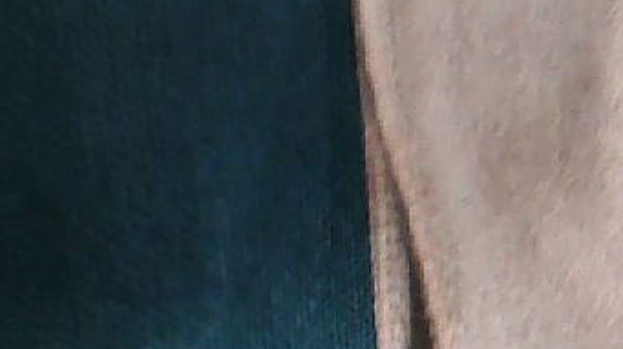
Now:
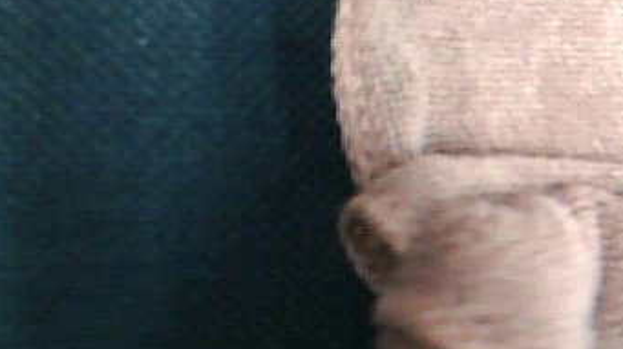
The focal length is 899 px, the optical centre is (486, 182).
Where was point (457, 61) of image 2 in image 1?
out of view
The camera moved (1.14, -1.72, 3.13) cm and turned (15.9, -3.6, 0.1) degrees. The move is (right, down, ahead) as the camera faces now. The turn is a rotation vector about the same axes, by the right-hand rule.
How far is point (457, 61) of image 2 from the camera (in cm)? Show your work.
Same point in image 1: out of view, so can't triangulate
Depth by eye ~ 12.5 cm
